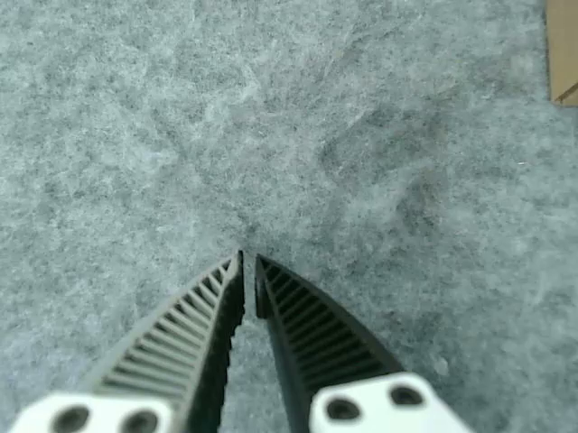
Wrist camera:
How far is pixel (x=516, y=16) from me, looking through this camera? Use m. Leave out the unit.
0.161
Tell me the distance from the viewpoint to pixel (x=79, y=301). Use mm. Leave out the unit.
141
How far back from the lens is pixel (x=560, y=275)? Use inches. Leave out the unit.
5.5
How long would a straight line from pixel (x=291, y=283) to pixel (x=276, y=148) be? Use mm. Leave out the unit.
56
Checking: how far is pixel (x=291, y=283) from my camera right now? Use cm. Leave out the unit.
11.6
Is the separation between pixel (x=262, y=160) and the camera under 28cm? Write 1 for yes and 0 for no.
1
